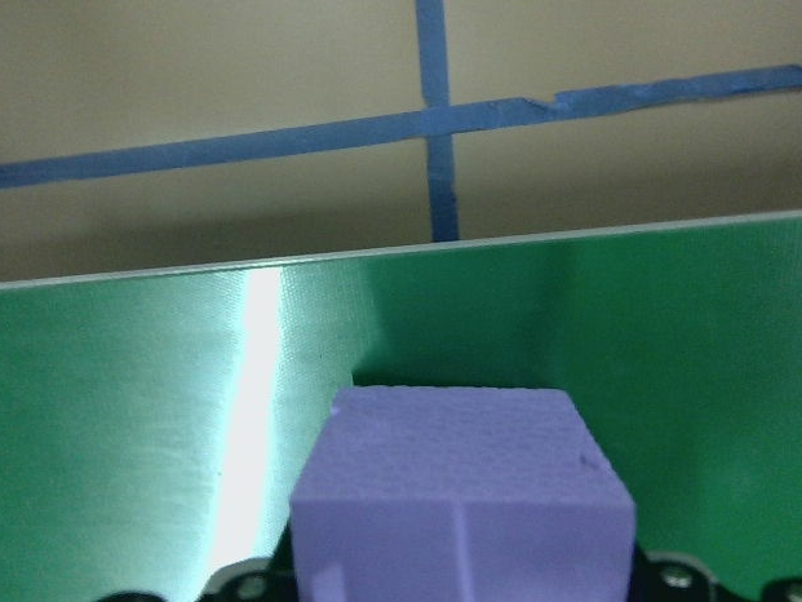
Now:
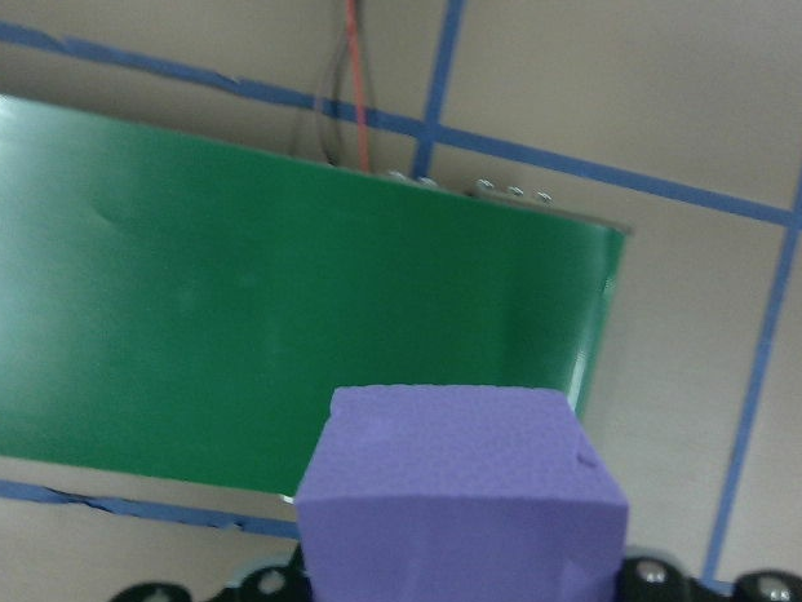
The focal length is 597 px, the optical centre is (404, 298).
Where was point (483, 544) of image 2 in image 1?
moved
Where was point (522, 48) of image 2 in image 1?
out of view
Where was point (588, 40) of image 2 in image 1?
out of view
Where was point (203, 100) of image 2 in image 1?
[782, 117]
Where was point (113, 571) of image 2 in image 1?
out of view
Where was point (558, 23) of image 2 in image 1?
out of view
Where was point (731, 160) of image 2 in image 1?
out of view
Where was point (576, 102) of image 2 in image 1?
out of view
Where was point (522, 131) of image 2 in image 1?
out of view
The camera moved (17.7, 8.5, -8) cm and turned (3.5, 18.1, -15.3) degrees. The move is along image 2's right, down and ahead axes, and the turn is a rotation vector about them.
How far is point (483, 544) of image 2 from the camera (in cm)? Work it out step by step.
In image 1: it moved, so can't triangulate
Depth by eye ≈ 12.2 cm
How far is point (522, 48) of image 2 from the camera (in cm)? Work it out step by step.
In image 1: out of view, so can't triangulate
Depth by eye ≈ 33.7 cm
